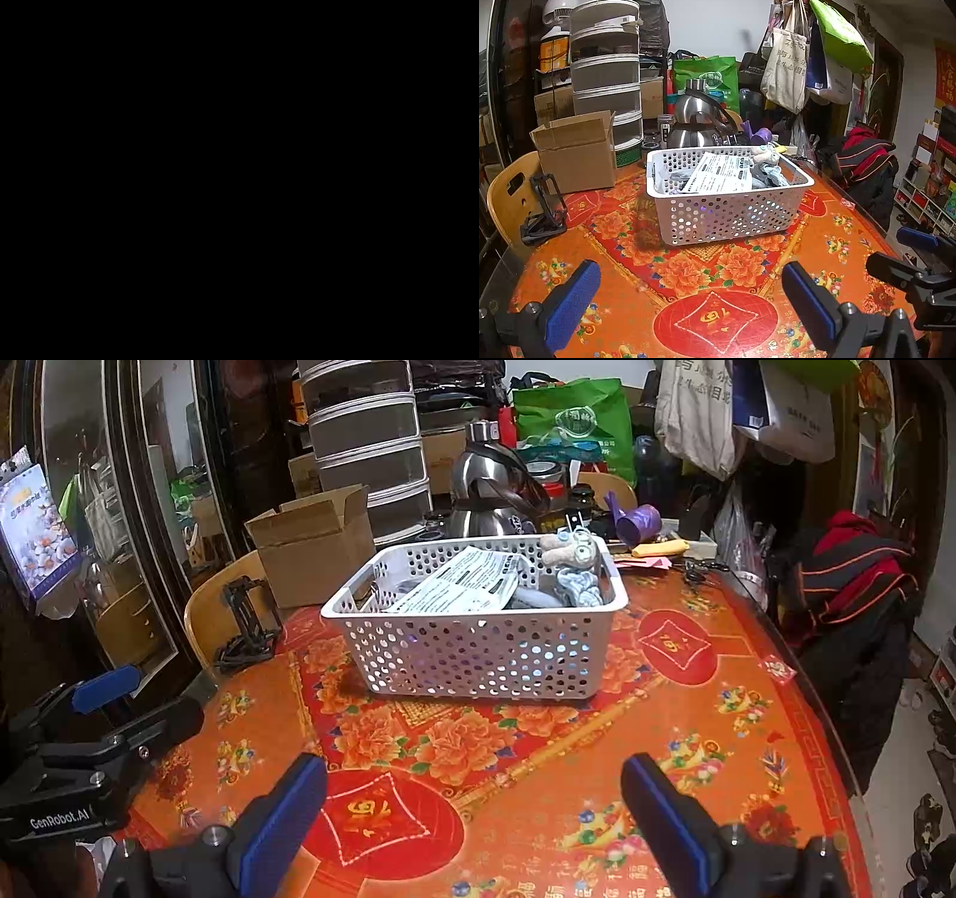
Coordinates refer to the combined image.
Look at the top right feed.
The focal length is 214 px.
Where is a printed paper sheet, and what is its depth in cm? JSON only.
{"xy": [721, 178], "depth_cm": 39.6}
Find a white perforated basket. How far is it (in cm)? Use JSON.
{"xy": [732, 216], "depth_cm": 35.0}
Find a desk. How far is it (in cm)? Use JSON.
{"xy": [829, 230], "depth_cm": 42.1}
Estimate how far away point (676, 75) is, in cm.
111.0
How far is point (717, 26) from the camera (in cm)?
115.3
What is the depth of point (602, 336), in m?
0.23
